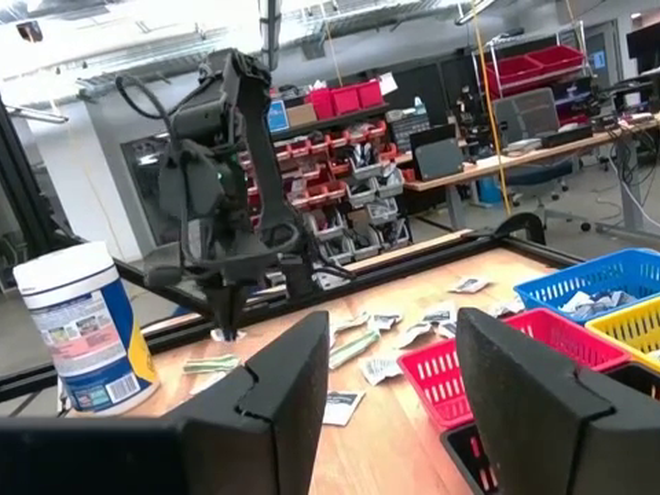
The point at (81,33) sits 391 cm from the camera.
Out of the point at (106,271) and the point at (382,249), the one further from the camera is the point at (382,249).
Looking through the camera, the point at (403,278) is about 77 cm away.
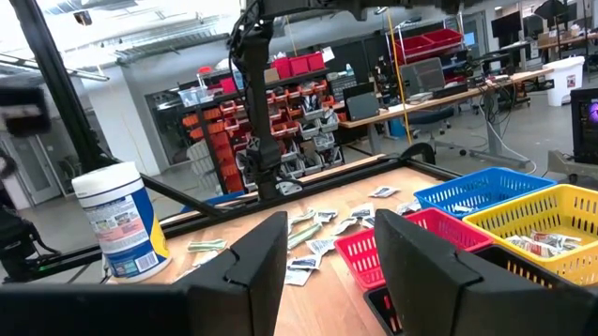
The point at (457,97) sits 238 cm from the camera.
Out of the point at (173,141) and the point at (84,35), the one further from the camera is the point at (173,141).
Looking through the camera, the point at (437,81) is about 348 cm away.
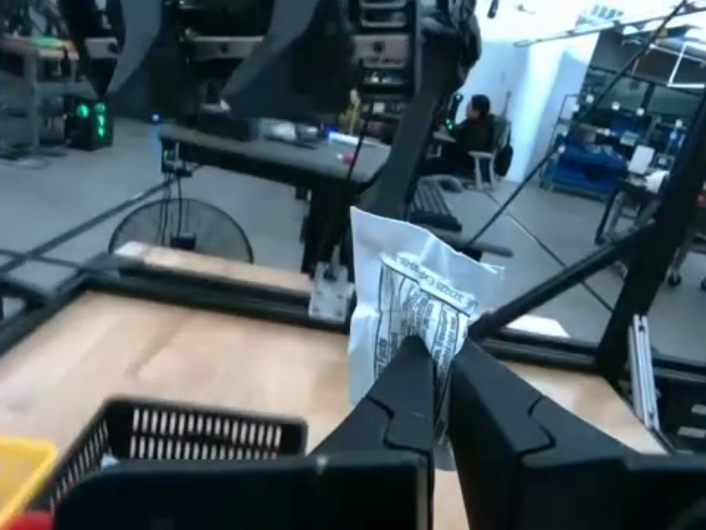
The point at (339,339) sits 63 cm from the camera.
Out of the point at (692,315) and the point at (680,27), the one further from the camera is the point at (680,27).
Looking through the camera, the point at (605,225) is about 467 cm away.
